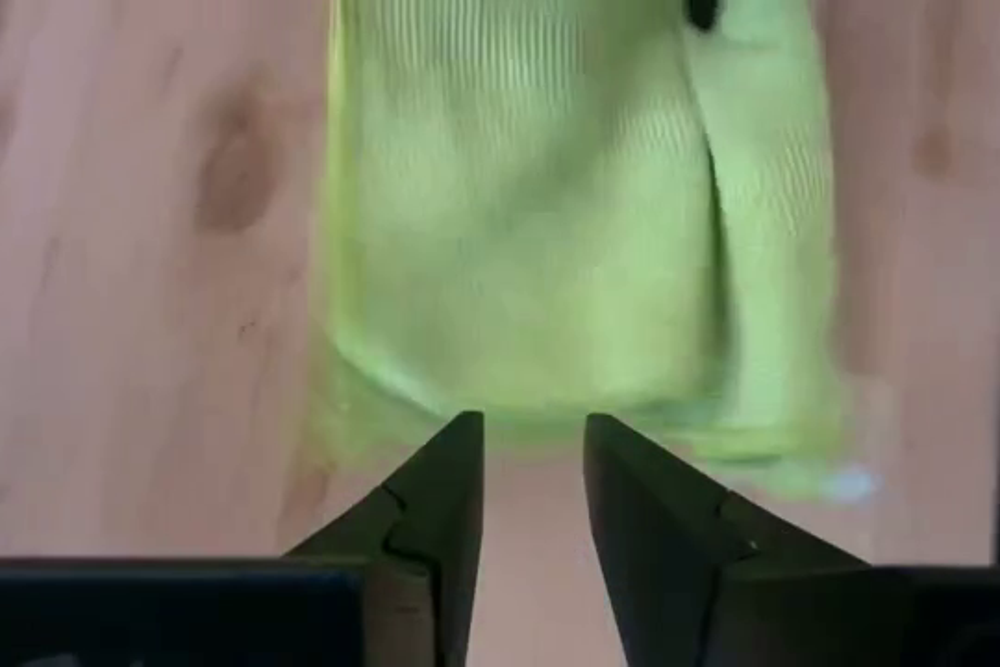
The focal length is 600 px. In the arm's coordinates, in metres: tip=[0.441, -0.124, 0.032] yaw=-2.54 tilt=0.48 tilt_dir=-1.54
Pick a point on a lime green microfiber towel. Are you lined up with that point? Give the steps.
Lime green microfiber towel: at (578, 258)
Where the gripper would land: (486, 424)
Offset right in the picture ≈ 0.024 m
Offset up in the picture ≈ 0.042 m
Picture right, in the arm's axes = (cos(yaw), sin(yaw)) = (cos(-2.54), sin(-2.54)) = (-0.824, -0.566)
Picture up, in the arm's axes = (-sin(yaw), cos(yaw)) = (0.566, -0.824)
Move = offset right × picture right + offset up × picture up = 0.024 × (-0.824, -0.566) + 0.042 × (0.566, -0.824) = (0.004, -0.048) m
Target = tip + move = (0.441, -0.124) + (0.004, -0.048) = (0.445, -0.172) m
Distance to move = √(0.004² + (-0.048)²) = 0.048 m
Lined up (within 0.02 m)? 0.048 ≥ 0.02, so no
